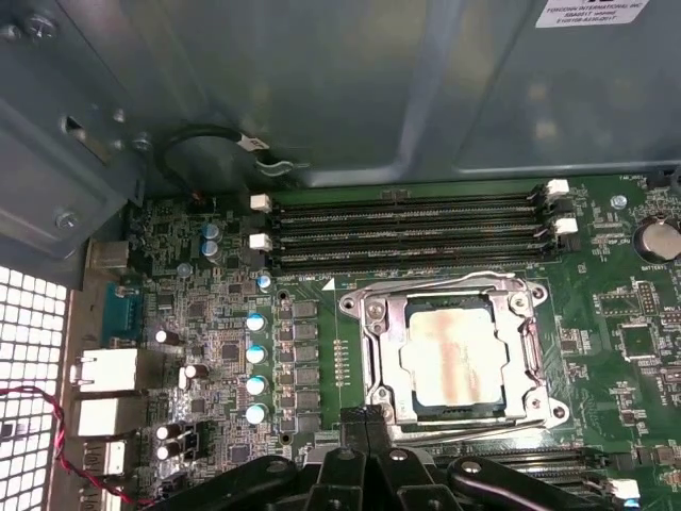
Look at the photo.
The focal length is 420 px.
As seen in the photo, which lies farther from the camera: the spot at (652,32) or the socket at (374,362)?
the socket at (374,362)
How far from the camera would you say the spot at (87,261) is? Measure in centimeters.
~18.5 cm
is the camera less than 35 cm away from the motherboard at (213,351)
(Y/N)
Y
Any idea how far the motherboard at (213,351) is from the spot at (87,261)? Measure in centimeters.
~6.9 cm
